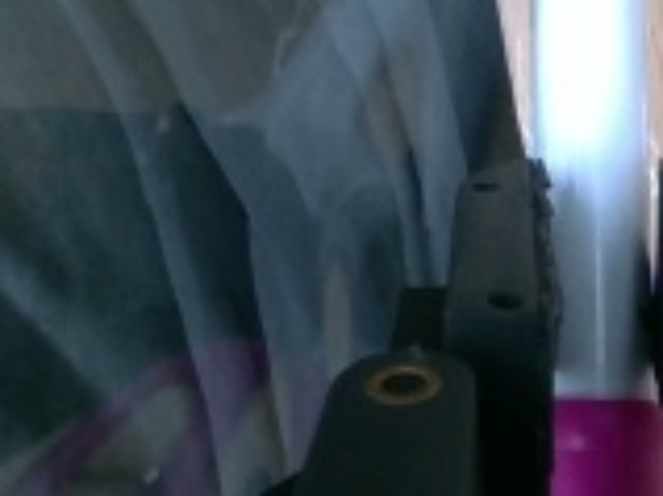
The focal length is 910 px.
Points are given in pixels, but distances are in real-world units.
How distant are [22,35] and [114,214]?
47 millimetres

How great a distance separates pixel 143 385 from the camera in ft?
0.741

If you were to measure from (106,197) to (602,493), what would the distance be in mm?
157

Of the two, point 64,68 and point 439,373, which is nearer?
point 439,373

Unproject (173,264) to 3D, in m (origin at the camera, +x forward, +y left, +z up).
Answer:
(0.228, 0.036, -0.003)

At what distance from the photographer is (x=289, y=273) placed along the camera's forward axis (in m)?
0.230

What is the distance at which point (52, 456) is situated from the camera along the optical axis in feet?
0.716

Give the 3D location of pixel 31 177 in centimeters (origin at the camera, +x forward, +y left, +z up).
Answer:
(21.9, 6.5, 1.7)

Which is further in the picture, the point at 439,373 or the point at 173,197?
the point at 173,197

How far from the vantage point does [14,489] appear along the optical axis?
215mm

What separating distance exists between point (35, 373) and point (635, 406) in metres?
0.151

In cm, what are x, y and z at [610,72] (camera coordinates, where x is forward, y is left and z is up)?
(12.8, -4.1, 2.6)

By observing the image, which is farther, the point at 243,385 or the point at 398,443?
the point at 243,385

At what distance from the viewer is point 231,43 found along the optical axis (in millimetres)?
229

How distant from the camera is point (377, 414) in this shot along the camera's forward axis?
0.071 m

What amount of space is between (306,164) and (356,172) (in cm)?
1.2

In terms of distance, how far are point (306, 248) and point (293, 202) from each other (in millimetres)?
12

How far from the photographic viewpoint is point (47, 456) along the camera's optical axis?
0.218 meters

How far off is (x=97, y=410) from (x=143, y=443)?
1.3 cm

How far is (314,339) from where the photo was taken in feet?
0.754

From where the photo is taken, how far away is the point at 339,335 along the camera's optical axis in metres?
0.229
